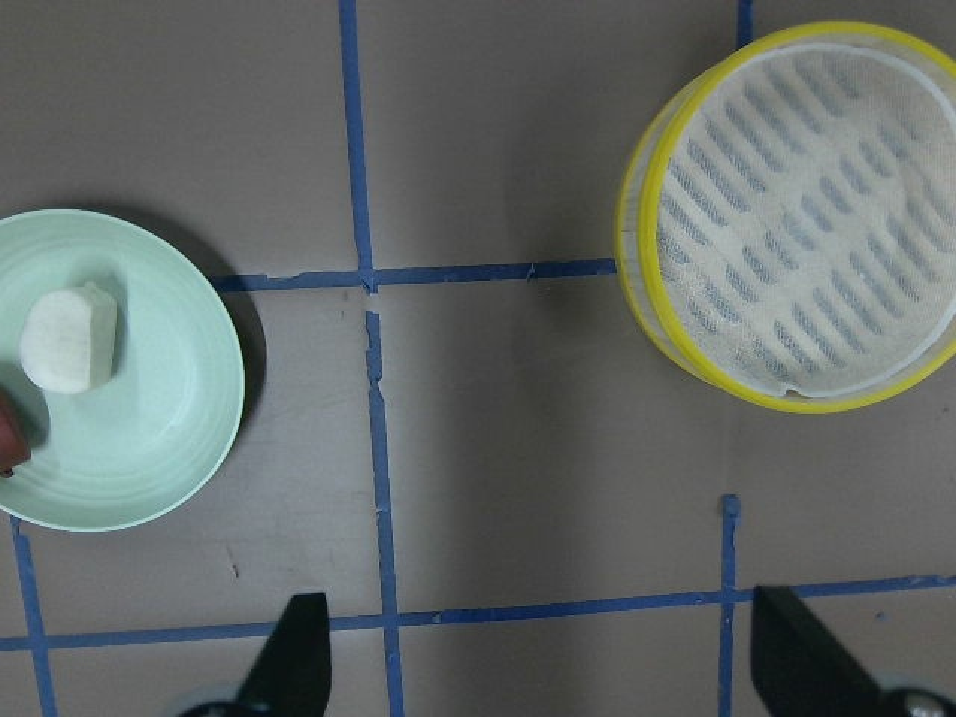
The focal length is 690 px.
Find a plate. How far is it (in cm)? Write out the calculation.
Position in the image: (127, 448)
Endpoints: (122, 221), (122, 526)
Size in the image = 526 − 221 = 305 px
True size ≈ 19.3 cm
Distance = focal length × true size ÷ size in the image = 690 × 19.3 ÷ 305 = 43.7 cm
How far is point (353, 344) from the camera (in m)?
0.45
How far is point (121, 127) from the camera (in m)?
0.42
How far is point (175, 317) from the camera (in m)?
0.44
